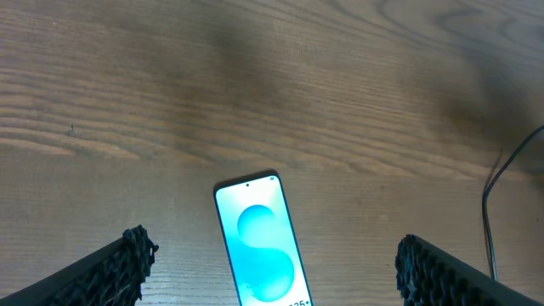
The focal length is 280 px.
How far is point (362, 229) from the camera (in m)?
0.338
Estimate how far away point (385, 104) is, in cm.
37.7
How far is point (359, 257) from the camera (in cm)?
33.1
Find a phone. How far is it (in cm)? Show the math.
Pixel: (270, 284)
Endpoints: (228, 253), (294, 236)
Apparent size = sqrt((294 - 228)**2 + (253 - 236)**2) = 68 px
Real size ~ 7.4 cm
Distance = focal length * real size / apparent size = 280 * 7.4 / 68 = 30.5 cm
